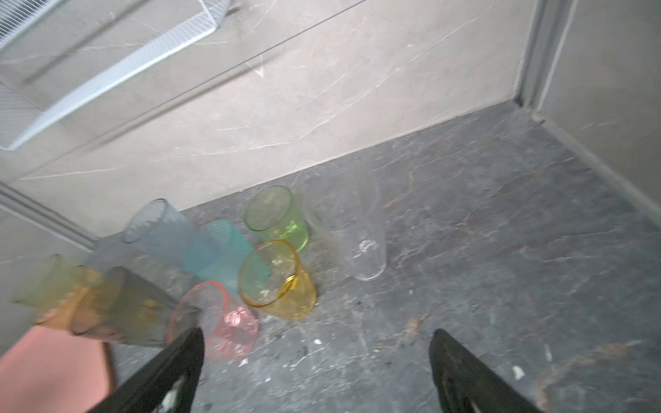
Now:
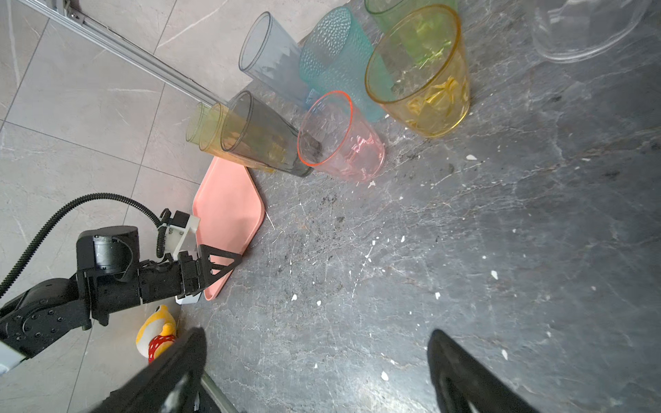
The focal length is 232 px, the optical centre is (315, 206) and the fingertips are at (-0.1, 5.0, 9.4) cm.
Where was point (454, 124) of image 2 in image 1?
[307, 310]
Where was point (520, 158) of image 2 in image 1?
[345, 345]
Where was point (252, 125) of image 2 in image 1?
[120, 305]
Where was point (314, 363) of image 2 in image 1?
out of view
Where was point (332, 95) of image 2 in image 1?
[209, 284]
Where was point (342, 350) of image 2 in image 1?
out of view
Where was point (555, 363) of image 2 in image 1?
out of view
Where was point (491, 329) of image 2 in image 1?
out of view
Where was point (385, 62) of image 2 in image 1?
[260, 257]
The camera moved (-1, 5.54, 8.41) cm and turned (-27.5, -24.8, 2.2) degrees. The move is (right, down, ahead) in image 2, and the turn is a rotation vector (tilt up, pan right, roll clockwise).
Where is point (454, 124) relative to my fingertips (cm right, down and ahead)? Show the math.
Same point in image 1: (307, 310)
Lens distortion: small, but non-square pixels can throw off triangulation
Depth ≈ 24.1 cm
Right of the camera ≈ 14.6 cm
Down from the camera ≈ -8.1 cm
From the fingertips = (right, down, depth) − fingertips = (14.6, -8.1, 24.1) − (-0.1, 5.0, 9.4) = (14.7, -13.1, 14.7) cm
If I closed now, would that point be between the fingertips? no
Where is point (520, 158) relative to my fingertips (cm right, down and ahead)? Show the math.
Same point in image 1: (345, 345)
Lens distortion: small
Corrected for the turn = (345, 345) rotated by (27.5, 24.8, -2.2) degrees = (452, 226)
Shift in x = 452 − 520 = -68 px
Pixels from centre = 452 − 315 = 137 px
Depth = (focal length × move right − pixels from centre × move ahead) / shift = (232 × (-1) − 137 × 8.41) / (-68) = (-232 − 1152.17) / (-68) = -1384.17 / (-68) = 20.4 cm
Right of the camera ≈ 18.2 cm
Down from the camera ≈ -4.0 cm
From the fingertips = (right, down, depth) − fingertips = (18.2, -4.0, 20.4) − (-0.1, 5.0, 9.4) = (18.3, -9.0, 11.0) cm
If I closed now, would that point be between the fingertips? no
